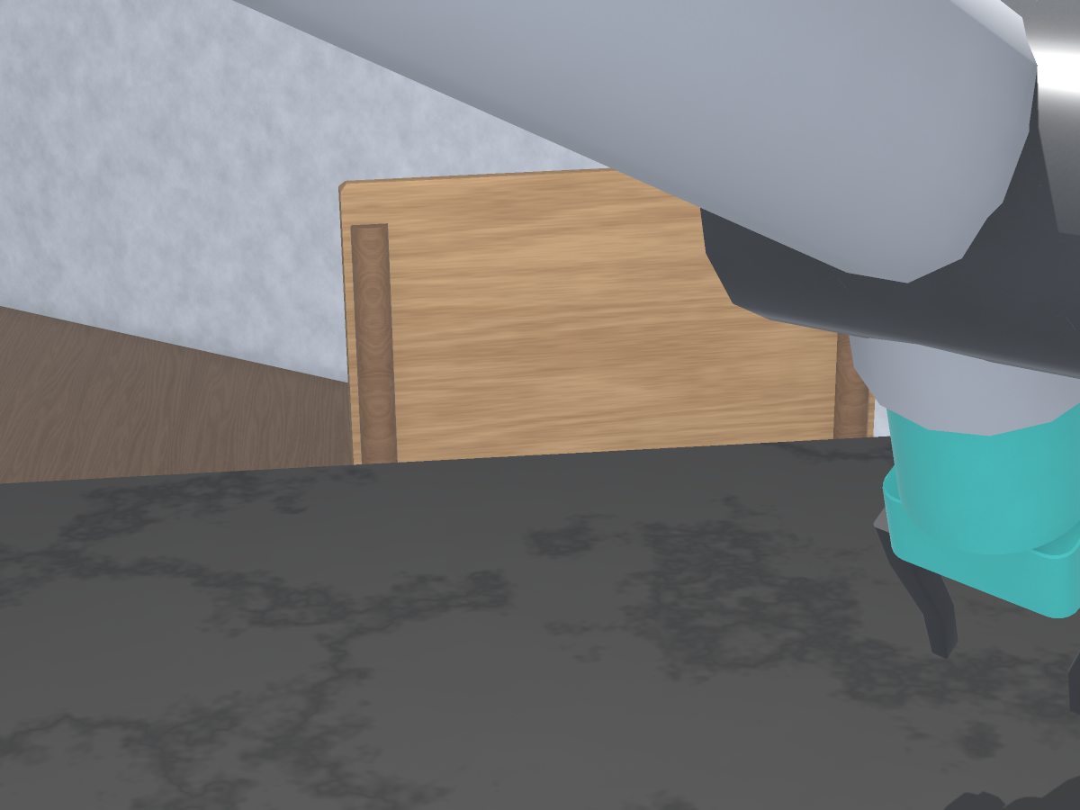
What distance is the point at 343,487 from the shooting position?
1.13 m

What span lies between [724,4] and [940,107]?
8.9cm

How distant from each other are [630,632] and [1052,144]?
51.5 centimetres

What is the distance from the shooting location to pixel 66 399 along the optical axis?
3563 mm

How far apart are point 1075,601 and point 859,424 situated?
2.763 feet

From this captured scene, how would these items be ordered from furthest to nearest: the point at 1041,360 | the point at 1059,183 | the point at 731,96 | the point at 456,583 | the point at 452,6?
the point at 456,583 > the point at 1041,360 > the point at 1059,183 > the point at 731,96 > the point at 452,6

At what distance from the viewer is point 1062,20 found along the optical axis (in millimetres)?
470

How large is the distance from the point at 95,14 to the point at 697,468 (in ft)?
9.62

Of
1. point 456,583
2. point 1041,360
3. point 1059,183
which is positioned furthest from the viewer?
point 456,583

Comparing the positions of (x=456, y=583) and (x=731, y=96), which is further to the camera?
(x=456, y=583)

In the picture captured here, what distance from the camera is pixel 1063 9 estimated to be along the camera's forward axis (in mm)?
474

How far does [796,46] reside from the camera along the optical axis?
37.9 cm

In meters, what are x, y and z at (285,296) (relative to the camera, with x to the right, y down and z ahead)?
(-0.513, -0.219, 3.672)

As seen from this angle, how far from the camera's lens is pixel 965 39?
430 millimetres

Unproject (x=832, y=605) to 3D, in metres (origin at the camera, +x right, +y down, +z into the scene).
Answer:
(0.154, 0.105, 0.957)

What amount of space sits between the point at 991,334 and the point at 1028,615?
1.599 ft

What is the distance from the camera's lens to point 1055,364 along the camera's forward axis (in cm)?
48.9

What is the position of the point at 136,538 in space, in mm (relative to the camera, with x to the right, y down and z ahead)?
(-234, 77, 1054)

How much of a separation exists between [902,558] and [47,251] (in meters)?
3.65

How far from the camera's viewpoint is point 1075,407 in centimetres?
56.2

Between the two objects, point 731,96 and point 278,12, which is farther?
point 731,96

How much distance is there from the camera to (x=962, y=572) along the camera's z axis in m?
0.64

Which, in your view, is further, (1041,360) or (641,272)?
(641,272)
